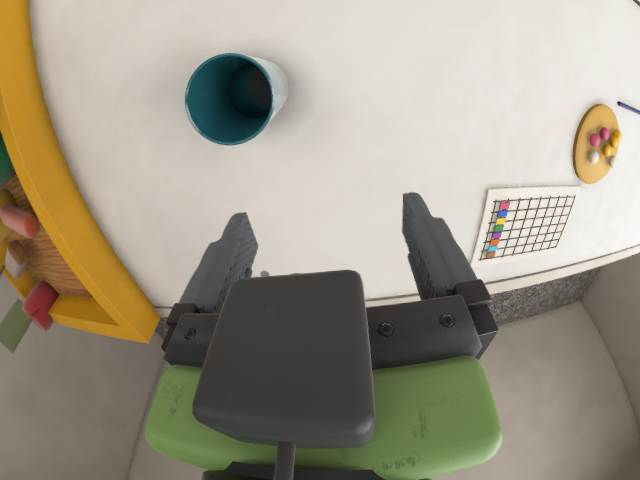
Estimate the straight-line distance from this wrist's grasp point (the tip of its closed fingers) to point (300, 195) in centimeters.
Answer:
23.5

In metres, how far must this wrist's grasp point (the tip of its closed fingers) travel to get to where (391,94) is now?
0.234

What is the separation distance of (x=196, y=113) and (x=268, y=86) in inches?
4.19

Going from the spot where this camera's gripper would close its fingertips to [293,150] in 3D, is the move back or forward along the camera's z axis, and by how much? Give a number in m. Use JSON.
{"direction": "forward", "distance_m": 0.183}

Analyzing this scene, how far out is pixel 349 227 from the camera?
417mm

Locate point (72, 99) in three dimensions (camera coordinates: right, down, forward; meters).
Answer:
(-0.444, -0.252, 0.258)

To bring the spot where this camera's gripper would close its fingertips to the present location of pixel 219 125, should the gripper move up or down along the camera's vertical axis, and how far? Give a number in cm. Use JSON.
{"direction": "up", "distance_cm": 11.3}

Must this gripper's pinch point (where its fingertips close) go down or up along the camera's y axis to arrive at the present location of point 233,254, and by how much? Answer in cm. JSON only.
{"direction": "down", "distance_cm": 1.9}

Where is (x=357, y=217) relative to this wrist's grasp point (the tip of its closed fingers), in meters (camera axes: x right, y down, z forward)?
(0.056, -0.024, 0.247)

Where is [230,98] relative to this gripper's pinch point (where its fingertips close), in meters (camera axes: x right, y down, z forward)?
(-0.119, -0.172, 0.128)

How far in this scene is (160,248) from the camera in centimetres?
46.2

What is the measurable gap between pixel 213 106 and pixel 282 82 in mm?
83

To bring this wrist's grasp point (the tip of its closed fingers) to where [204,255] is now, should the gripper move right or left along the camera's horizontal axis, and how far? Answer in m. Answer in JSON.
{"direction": "left", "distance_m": 0.063}

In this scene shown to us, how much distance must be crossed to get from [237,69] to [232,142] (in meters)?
0.126

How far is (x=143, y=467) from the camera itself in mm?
1219

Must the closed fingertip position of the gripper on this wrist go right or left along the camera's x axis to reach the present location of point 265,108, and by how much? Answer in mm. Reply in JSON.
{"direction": "left", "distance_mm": 73}

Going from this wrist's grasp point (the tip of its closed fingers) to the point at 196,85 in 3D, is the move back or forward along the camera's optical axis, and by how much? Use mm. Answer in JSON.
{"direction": "forward", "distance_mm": 43}

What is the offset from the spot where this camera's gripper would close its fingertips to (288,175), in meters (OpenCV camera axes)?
(-0.049, -0.082, 0.207)

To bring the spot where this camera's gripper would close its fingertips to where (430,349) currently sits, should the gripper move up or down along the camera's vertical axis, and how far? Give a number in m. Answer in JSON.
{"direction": "down", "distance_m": 0.040}

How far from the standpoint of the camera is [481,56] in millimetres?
236
